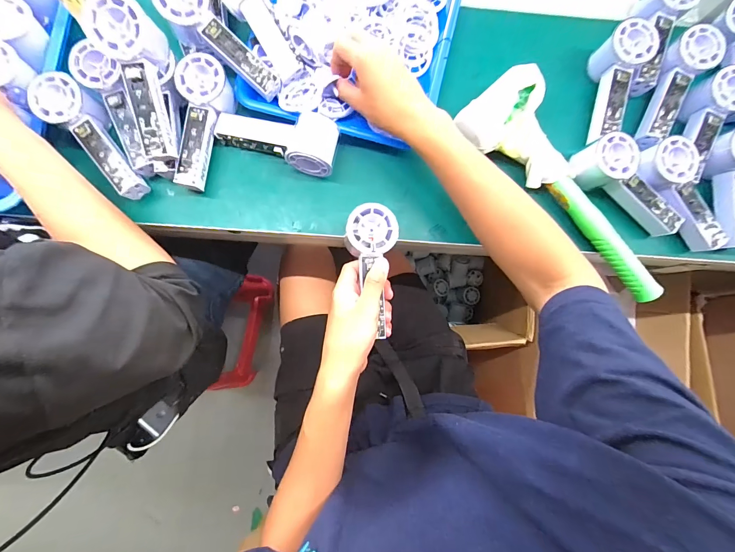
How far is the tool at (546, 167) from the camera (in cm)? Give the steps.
Edges: (472, 100), (663, 292)
Real size across the view ≈ 33.7 cm
Size in pixels = √((663 − 472)² + (292 − 100)²) = 271 px
Focal length ≈ 330 px
Depth = focal length × real size ÷ size in pixels = 330 × 33.7 ÷ 271 = 41.0 cm
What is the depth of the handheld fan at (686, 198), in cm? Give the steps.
Edges: (665, 138), (703, 251)
Real size across the view ≈ 15.1 cm
Size in pixels = √((703 − 665)² + (251 − 138)²) = 119 px
Depth = focal length × real size ÷ size in pixels = 330 × 15.1 ÷ 119 = 41.9 cm
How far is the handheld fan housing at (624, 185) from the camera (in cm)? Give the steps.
Edges: (595, 140), (655, 237)
Real size across the view ≈ 14.4 cm
Size in pixels = √((655 − 595)² + (237 − 140)²) = 114 px
Depth = focal length × real size ÷ size in pixels = 330 × 14.4 ÷ 114 = 41.7 cm
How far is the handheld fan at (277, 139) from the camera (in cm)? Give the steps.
Edges: (220, 113), (335, 155)
Real size across the view ≈ 15.2 cm
Size in pixels = √((335 − 220)² + (155 − 113)²) = 122 px
Depth = focal length × real size ÷ size in pixels = 330 × 15.2 ÷ 122 = 41.1 cm
